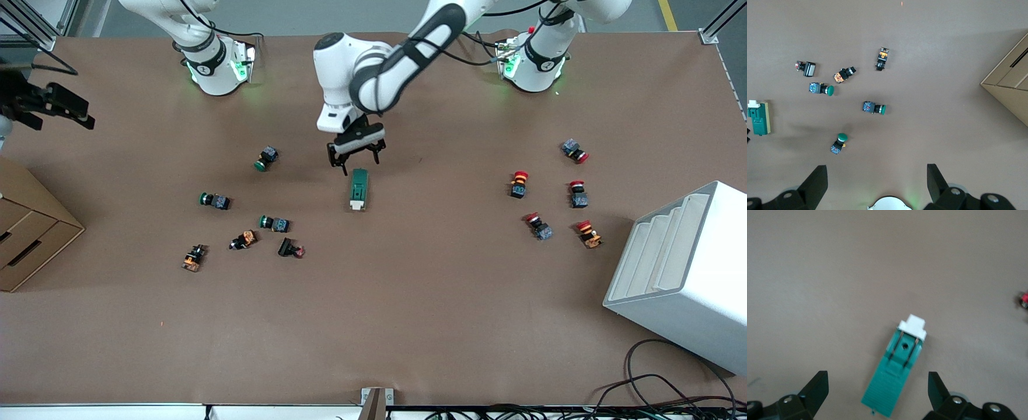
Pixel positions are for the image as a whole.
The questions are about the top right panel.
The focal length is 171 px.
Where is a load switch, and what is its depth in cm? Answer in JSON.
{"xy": [759, 117], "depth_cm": 60.5}
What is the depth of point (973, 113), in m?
0.63
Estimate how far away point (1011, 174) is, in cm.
68.5
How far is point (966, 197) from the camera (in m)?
0.10
